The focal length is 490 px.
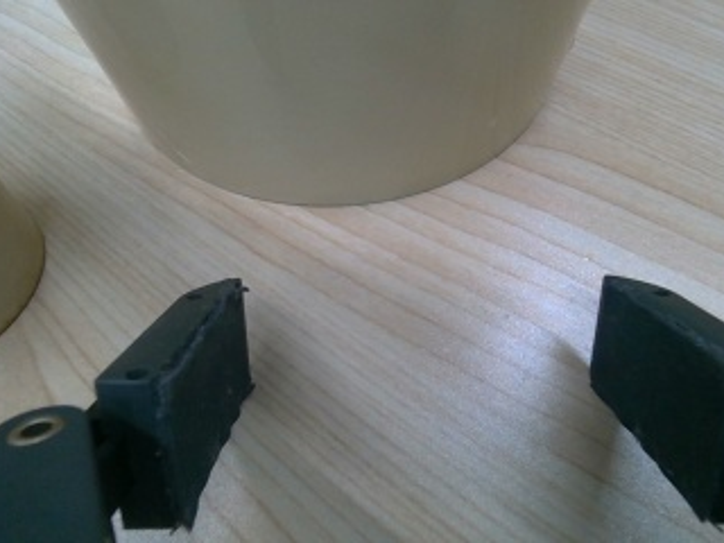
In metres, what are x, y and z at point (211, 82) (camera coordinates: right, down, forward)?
(-0.029, -0.036, 0.095)

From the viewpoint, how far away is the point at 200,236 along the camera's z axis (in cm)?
12.3

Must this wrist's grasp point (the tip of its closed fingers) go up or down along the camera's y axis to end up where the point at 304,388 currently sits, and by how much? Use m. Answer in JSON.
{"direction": "down", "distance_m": 0.018}

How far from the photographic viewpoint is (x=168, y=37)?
8.8 centimetres

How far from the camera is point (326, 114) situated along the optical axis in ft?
0.321

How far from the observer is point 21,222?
0.381 ft

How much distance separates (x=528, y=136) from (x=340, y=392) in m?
0.087

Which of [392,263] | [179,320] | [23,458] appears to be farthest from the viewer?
[392,263]

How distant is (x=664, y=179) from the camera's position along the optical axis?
0.415 feet

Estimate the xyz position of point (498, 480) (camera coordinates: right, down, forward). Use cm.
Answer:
(2.6, 4.0, 9.2)

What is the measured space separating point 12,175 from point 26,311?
0.146ft

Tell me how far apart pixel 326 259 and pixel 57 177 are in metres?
0.078

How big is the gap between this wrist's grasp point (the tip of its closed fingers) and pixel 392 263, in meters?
0.011

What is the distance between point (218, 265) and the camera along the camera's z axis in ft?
0.389

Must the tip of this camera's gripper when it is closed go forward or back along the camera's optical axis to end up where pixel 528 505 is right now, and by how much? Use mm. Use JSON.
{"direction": "back", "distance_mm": 22}

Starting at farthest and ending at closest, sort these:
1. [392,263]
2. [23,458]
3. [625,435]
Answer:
[392,263] → [625,435] → [23,458]

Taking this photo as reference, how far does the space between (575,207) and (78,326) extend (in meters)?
0.122

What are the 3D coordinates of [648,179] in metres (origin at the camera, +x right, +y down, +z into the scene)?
(0.076, -0.024, 0.127)

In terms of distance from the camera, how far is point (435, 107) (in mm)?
102

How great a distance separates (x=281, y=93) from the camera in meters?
0.094

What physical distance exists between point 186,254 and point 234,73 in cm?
4.8

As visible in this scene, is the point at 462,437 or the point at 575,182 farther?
the point at 575,182

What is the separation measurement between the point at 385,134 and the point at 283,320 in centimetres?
4.6

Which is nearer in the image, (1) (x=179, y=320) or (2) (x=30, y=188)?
(1) (x=179, y=320)

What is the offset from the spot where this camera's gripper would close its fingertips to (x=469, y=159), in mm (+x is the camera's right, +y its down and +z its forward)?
(15, -35, 11)

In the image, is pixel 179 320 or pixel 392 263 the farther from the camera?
pixel 392 263

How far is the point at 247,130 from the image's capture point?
0.104 meters
